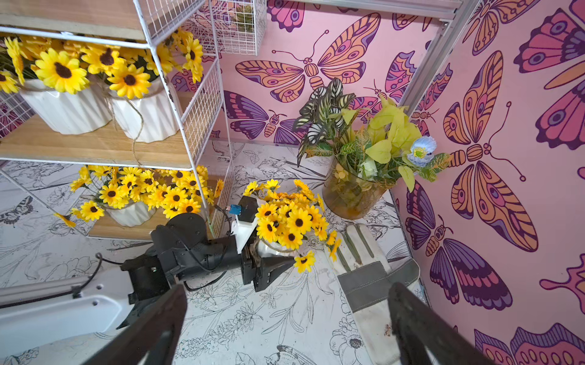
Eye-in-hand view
- Please report the distance between the lens and the shelved pot at (x=74, y=114).
(1) 3.9 in (2) 11.9 in (3) 6.8 in
- 2
- need to line the fingers up with the shelved pot at (x=74, y=114), which way, left or right?
(1) left (2) right
- 1
- wrist camera vertical offset from the gripper's centerline to the shelved pot at (x=74, y=114)
(1) 1.3 in down (2) 1.3 in up
- 2
